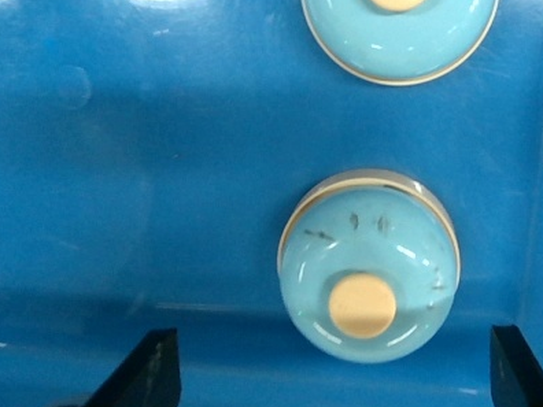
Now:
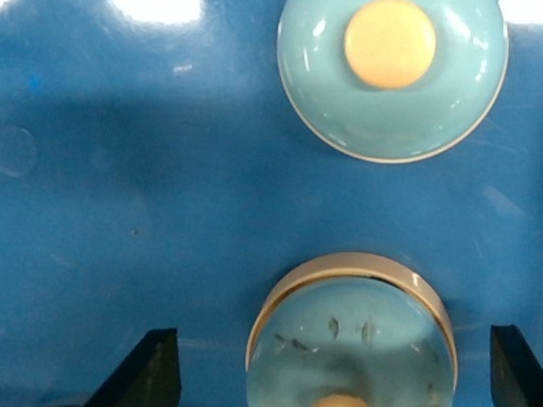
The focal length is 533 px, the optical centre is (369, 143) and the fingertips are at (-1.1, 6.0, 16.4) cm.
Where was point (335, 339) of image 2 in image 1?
[356, 230]
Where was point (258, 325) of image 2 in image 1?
[288, 229]
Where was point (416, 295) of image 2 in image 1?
[422, 199]
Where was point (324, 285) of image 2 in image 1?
[343, 192]
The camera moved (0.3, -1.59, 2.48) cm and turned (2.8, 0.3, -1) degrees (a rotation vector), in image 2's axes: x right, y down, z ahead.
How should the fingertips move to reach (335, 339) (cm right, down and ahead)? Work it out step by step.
In image 1: (356, 230)
Lens distortion: small
With the camera's turn undone = (356, 230) rotated by (-2.8, -0.3, 1) degrees = (351, 257)
Disparity in y = 257 - 339 = -82 px
Pixels from centre = 257 - 143 = 114 px
Depth = (focal length * move down - pixels from centre * move ahead) / disparity = (533 * (-1.59) - 114 * 2.48) / (-82) = (-847.47 - 282.72) / (-82) = -1130.19 / (-82) = 13.8 cm
Right of the camera = (x - centre x) * depth / focal length = (335 - 369) * 13.8 / 533 = -0.9 cm
Down from the camera = (y - centre y) * depth / focal length = (339 - 143) * 13.8 / 533 = 5.1 cm
From the fingertips = (right, down, depth) - fingertips = (-0.9, 5.1, 13.8) - (-1.1, 6.0, 16.4) = (0.2, -0.9, -2.6) cm
Between the fingers? maybe
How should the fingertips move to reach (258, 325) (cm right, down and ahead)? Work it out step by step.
In image 1: (288, 229)
Lens distortion: small
With the camera's turn undone = (288, 229) rotated by (-2.8, -0.3, 1) degrees = (283, 255)
Disparity in y = 255 - 325 = -70 px
Pixels from centre = 255 - 143 = 112 px
Depth = (focal length * move down - pixels from centre * move ahead) / disparity = (533 * (-1.59) - 112 * 2.48) / (-70) = (-847.47 - 277.76) / (-70) = -1125.23 / (-70) = 16.1 cm
Right of the camera = (x - centre x) * depth / focal length = (258 - 369) * 16.1 / 533 = -3.4 cm
Down from the camera = (y - centre y) * depth / focal length = (325 - 143) * 16.1 / 533 = 5.5 cm
From the fingertips = (right, down, depth) - fingertips = (-3.4, 5.5, 16.1) - (-1.1, 6.0, 16.4) = (-2.3, -0.5, -0.3) cm
Between the fingers? maybe
